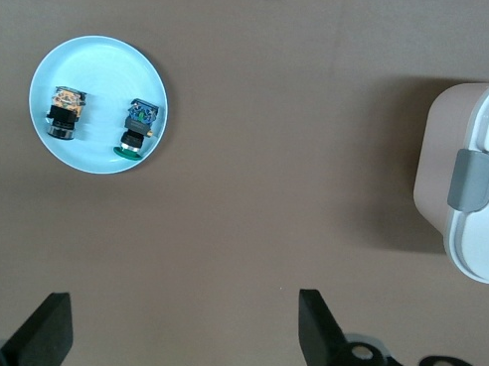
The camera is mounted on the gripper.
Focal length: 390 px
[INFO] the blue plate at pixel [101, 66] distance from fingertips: 42cm
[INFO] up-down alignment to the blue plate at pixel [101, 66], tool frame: 15cm up
